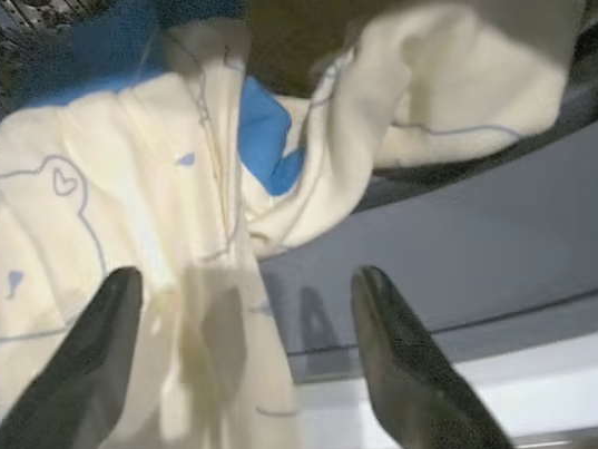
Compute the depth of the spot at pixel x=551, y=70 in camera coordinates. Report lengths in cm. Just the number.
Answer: 14.8
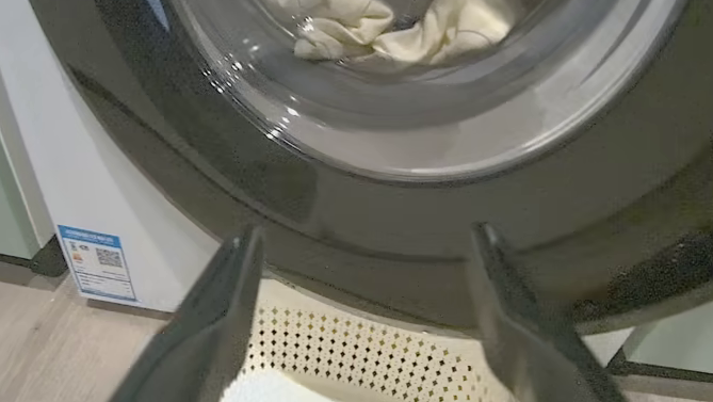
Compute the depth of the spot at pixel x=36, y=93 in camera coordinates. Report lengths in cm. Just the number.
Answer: 41.6
